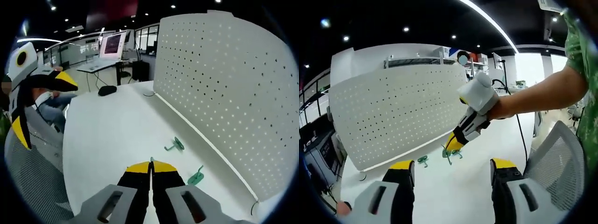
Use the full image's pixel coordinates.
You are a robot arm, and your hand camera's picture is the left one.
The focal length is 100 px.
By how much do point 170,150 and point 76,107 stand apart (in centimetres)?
42.6

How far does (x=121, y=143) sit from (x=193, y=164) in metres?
0.20

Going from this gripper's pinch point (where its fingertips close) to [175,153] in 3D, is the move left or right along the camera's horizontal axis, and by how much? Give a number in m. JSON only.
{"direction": "right", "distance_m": 0.052}

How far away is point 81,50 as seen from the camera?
3.42 metres

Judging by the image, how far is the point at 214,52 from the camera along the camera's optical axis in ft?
0.55

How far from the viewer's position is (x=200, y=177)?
0.591 feet

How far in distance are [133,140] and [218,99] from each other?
0.837ft

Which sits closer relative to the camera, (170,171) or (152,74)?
(170,171)

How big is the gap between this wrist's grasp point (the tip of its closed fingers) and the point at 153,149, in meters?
0.13

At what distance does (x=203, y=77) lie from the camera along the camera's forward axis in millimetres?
230

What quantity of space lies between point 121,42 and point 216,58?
2.104ft

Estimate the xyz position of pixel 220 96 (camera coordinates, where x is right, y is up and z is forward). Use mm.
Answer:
(177, 49, 204)

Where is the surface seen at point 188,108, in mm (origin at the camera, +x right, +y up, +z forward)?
(126, 26, 321)

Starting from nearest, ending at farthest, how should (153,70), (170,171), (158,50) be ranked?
1. (170,171)
2. (158,50)
3. (153,70)

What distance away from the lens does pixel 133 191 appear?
0.05 metres

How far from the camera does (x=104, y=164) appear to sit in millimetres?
199

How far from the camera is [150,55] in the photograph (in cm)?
211.8

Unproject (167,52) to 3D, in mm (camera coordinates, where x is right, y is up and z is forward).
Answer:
(64, 239, 315)

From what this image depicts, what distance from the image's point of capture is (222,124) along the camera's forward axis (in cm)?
21.6

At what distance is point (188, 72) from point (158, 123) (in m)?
0.19

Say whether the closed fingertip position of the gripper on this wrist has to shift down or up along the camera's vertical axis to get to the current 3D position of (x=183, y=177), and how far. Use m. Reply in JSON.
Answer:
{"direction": "down", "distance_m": 0.090}

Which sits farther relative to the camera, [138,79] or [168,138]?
[138,79]

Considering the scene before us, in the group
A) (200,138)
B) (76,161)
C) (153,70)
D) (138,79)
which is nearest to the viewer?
(76,161)

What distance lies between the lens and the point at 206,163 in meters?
0.22

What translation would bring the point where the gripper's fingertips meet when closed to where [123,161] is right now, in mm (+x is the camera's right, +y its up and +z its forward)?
(-76, -55, 87)

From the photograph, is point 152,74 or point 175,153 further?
point 152,74

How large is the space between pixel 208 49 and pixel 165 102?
286 millimetres
